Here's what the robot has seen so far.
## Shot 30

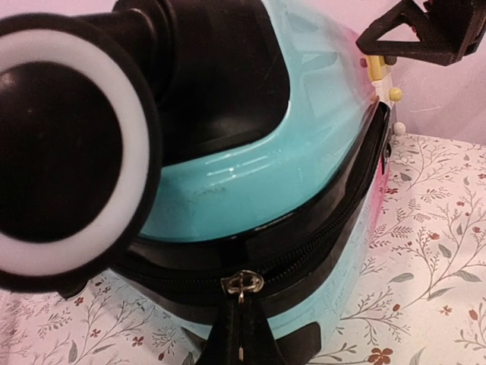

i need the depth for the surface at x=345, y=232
approx. 12.1 cm
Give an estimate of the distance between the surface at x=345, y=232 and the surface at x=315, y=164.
approx. 4.7 cm
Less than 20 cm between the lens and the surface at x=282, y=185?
yep
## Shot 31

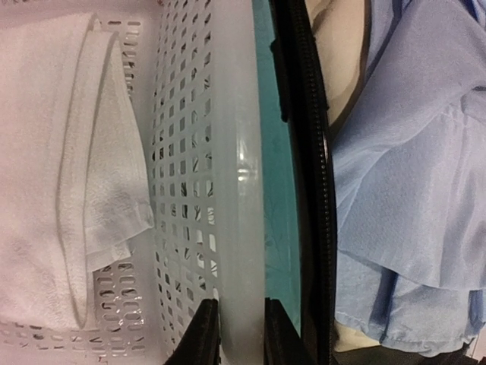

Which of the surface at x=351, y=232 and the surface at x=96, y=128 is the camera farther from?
the surface at x=96, y=128
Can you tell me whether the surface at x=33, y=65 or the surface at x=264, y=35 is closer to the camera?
the surface at x=264, y=35
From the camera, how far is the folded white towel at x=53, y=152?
approx. 11.4 cm
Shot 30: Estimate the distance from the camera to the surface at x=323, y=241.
approx. 10.3 cm
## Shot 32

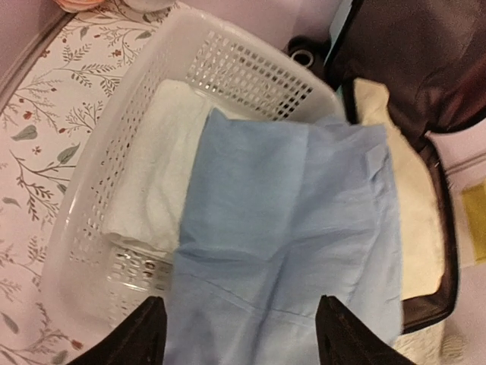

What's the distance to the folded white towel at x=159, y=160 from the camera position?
approx. 24.1 cm
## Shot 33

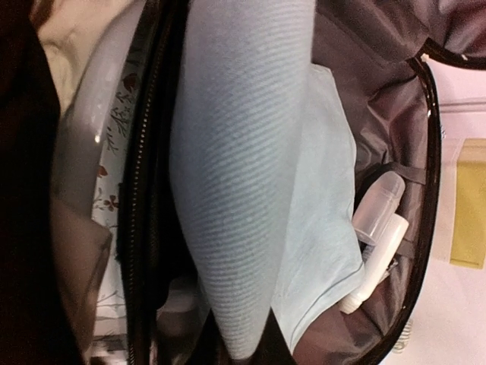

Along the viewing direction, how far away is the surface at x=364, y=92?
approx. 33.1 cm
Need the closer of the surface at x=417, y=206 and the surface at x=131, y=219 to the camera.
the surface at x=131, y=219
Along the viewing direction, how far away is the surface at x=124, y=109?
approx. 17.4 cm
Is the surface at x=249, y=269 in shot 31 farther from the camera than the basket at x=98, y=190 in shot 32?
nope
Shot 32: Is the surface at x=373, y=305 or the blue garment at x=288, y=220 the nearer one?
the surface at x=373, y=305
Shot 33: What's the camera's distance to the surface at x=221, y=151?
approx. 6.0 cm
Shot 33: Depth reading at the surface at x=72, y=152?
approx. 7.8 cm
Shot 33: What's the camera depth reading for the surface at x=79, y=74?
approx. 7.9 cm
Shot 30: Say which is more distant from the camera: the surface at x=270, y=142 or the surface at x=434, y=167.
the surface at x=434, y=167
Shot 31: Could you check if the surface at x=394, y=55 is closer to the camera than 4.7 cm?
nope
